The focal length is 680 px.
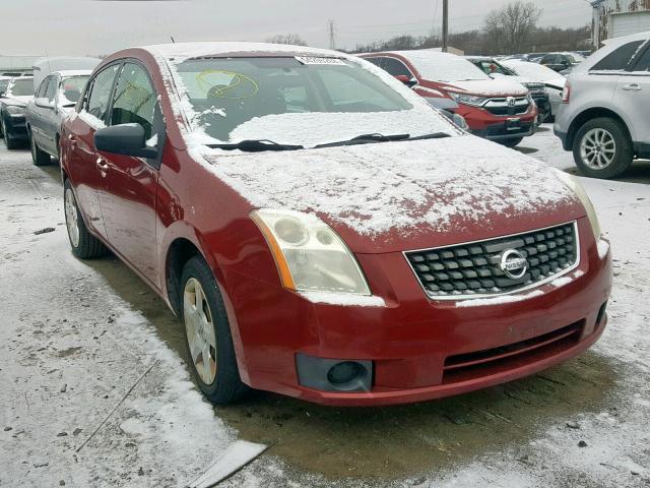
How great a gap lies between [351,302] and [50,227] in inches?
202

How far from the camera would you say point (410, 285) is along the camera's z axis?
95.0 inches

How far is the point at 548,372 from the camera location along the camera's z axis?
328cm

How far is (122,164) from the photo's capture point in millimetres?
3873

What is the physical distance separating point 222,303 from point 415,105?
1.99 meters

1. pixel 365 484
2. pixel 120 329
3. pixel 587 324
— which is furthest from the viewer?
pixel 120 329

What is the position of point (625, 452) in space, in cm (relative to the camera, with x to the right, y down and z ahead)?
(114, 79, 258)

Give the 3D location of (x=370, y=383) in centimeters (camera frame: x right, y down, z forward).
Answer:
(16, 51, 247)

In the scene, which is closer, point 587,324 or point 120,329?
point 587,324

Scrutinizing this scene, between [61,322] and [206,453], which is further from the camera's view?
[61,322]

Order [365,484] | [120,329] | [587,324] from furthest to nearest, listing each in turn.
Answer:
[120,329]
[587,324]
[365,484]

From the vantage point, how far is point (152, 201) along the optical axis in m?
3.41

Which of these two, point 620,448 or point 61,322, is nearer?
point 620,448

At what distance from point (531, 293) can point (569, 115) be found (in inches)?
258

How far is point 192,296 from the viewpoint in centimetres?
308

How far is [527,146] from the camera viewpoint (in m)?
11.4

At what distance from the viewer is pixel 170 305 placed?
347 centimetres

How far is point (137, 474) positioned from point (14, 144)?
526 inches

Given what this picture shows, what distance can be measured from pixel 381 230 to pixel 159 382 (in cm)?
145

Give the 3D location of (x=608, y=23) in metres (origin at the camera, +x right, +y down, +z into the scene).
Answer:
(10.06, -7.79, 24.06)

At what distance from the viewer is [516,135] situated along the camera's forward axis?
10.4 meters

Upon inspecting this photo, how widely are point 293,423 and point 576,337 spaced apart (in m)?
1.26

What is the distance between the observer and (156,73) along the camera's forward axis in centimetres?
370
